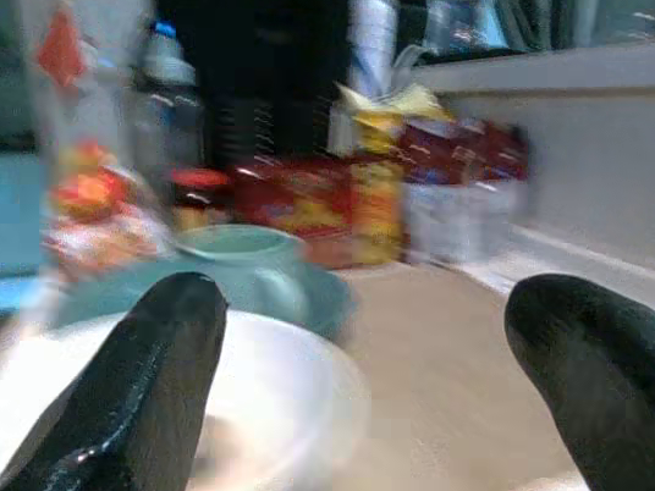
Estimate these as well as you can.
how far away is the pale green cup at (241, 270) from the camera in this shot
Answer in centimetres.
33.2 cm
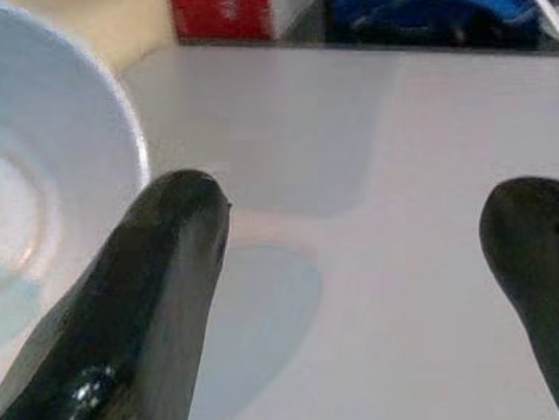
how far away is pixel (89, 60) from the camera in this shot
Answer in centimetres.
24.2 cm
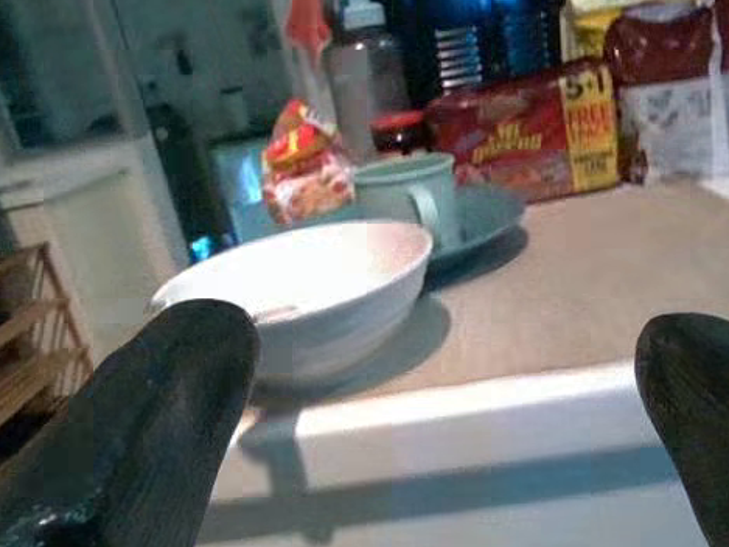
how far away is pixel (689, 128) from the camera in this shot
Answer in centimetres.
56.1 cm
